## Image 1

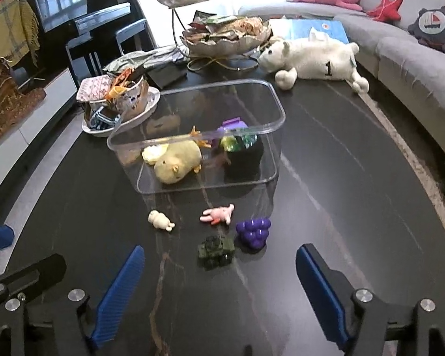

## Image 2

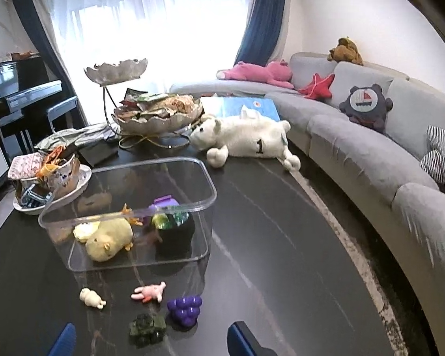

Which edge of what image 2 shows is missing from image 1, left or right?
right
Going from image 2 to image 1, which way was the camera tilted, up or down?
down
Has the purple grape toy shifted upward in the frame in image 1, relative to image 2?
yes
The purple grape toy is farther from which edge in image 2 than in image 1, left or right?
right
